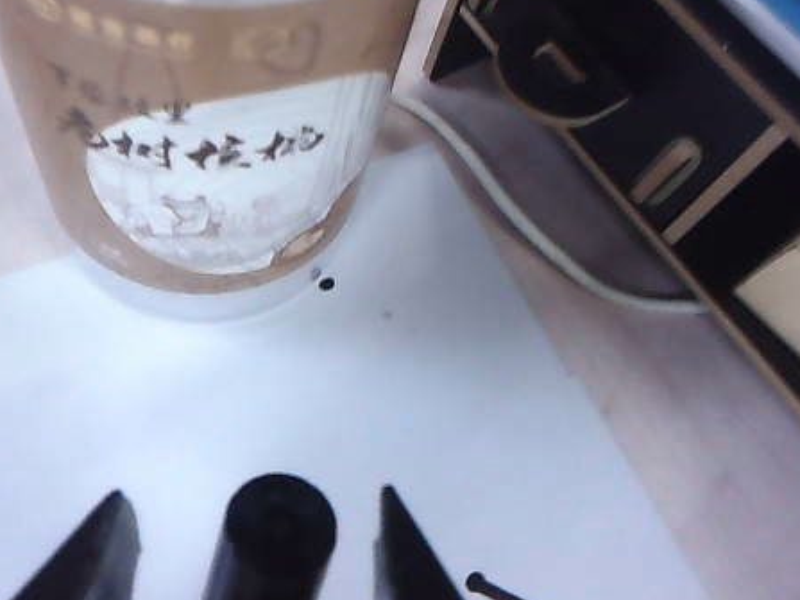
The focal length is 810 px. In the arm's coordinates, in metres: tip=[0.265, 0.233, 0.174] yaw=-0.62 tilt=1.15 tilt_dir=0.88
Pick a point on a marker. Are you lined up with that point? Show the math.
Marker: pixel (271, 543)
Spot straight below the gripper: (255, 519)
Error right in the picture ≈ 0.002 m
Error up in the picture ≈ -0.003 m
Picture right, in the arm's axes = (cos(yaw), sin(yaw)) = (cos(-0.62), sin(-0.62)) = (0.814, -0.581)
Picture up, in the arm's axes = (-sin(yaw), cos(yaw)) = (0.581, 0.814)
Move = error right * picture right + error up * picture up = 0.002 * (0.814, -0.581) + (-0.003) * (0.581, 0.814) = (0.000, -0.004) m
Goal = tip + move = (0.265, 0.233) + (0.000, -0.004) = (0.265, 0.229) m
Distance to move = sqrt(0.000^2 + (-0.004)^2) = 0.004 m
Lined up (within 0.02 m)? 0.004 < 0.02, so yes
